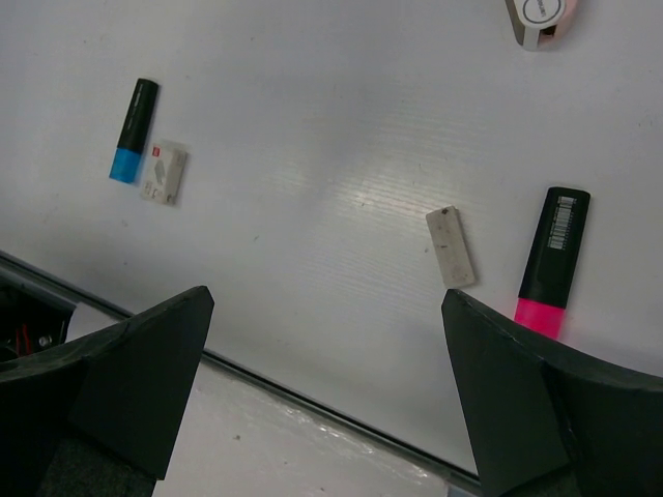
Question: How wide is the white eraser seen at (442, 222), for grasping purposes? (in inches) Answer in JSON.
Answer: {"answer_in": 0.8}

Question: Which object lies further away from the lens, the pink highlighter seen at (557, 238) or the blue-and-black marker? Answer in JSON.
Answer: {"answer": "blue-and-black marker"}

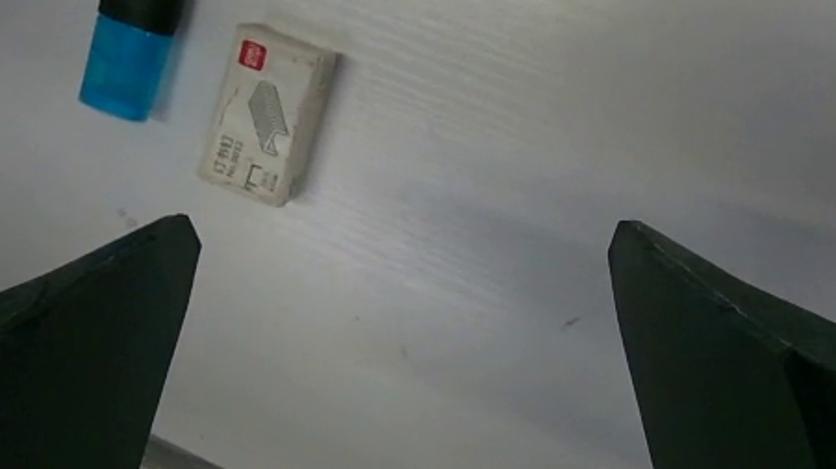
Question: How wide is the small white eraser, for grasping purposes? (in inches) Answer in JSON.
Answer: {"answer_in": 1.3}

